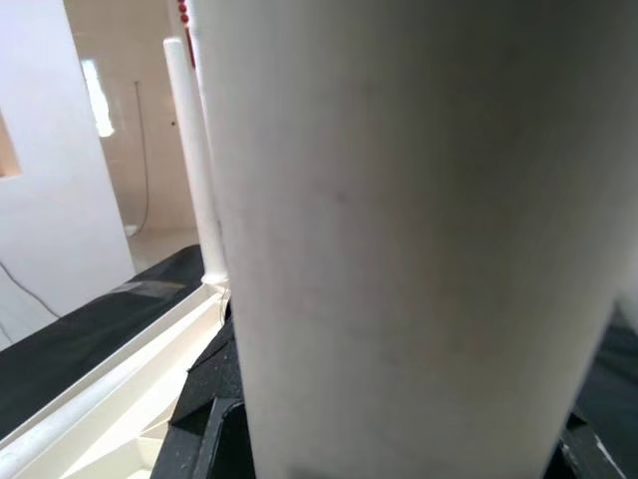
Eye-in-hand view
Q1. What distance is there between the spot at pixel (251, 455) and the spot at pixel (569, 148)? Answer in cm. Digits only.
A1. 6.3

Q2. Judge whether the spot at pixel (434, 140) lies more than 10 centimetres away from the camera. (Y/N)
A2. N

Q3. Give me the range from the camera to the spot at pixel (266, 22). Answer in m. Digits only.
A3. 0.043

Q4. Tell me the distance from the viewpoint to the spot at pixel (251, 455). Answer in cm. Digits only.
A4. 6.5

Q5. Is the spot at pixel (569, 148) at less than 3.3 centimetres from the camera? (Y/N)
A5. N

